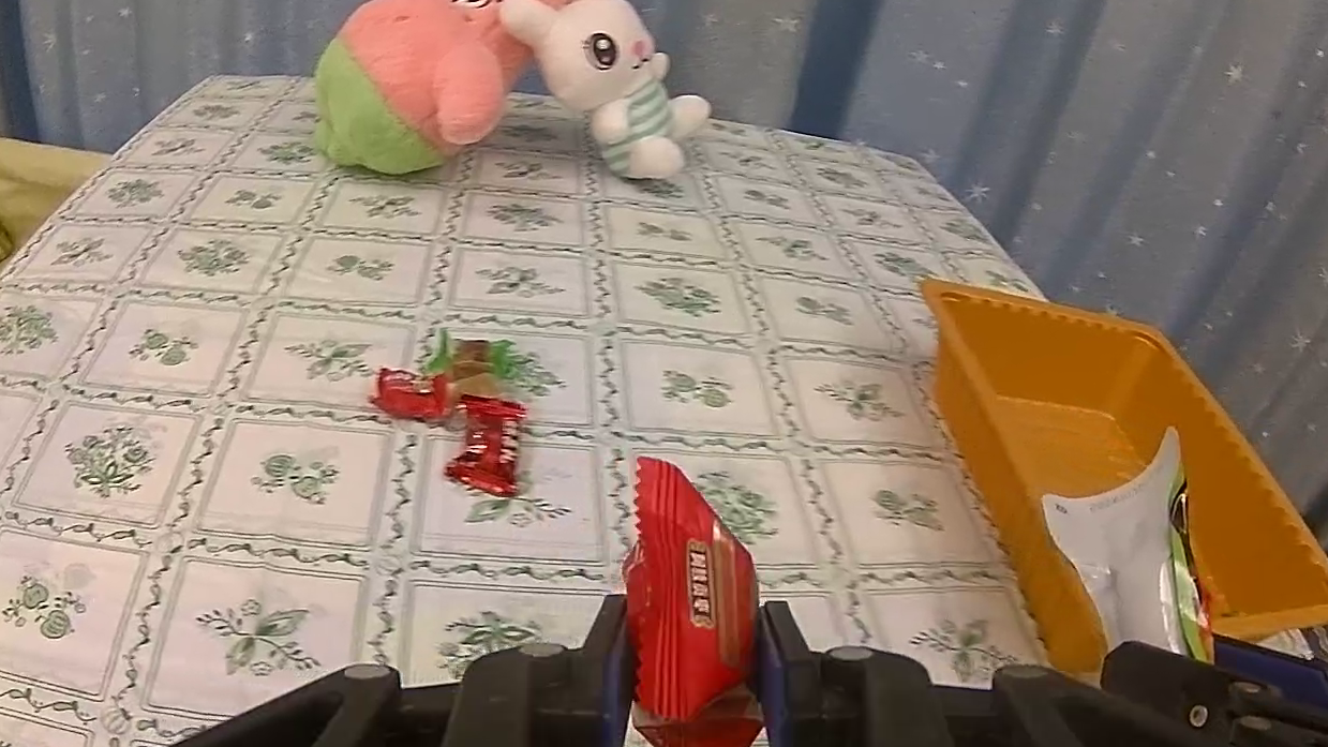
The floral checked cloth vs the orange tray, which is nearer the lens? The floral checked cloth.
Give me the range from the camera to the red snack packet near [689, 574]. 13.0 cm.
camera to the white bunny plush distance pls 54.2 cm.
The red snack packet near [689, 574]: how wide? 2.3 cm.
